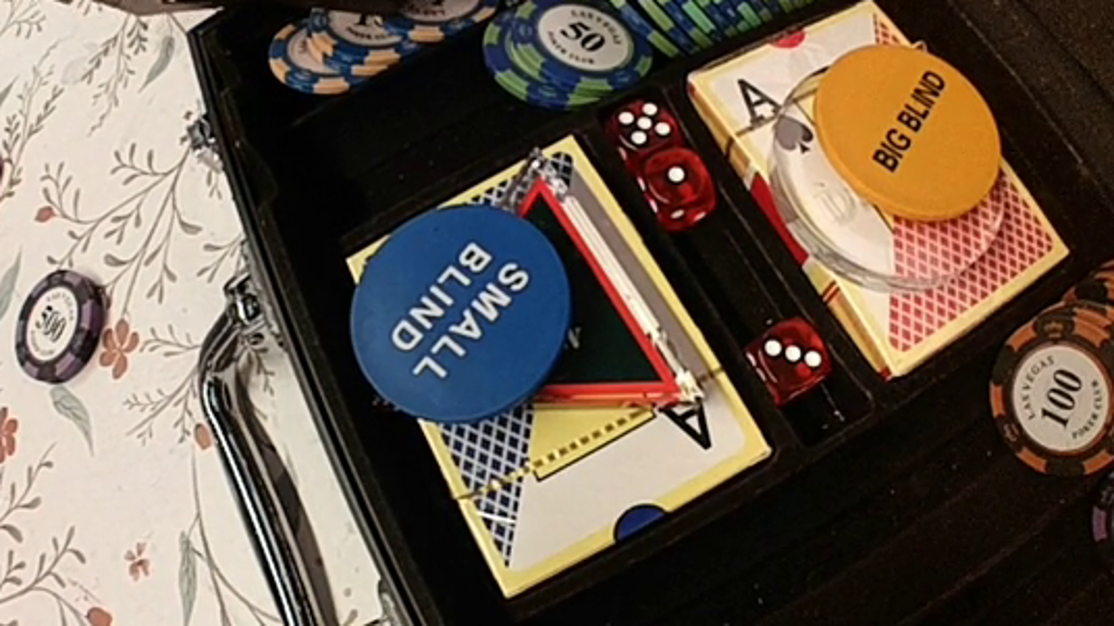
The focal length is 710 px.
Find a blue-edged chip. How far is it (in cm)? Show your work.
Position in the image: (460, 300)
Edge pixels: (425, 419), (495, 208)
Apparent span = sqrt((495 - 425)^2 + (419 - 208)^2) = 222 px
True span: about 4.8 cm
Distance = focal length * true span / apparent span = 710 * 4.8 / 222 = 15.4 cm
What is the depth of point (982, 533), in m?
0.14
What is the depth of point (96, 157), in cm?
23.0
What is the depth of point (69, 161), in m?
0.23
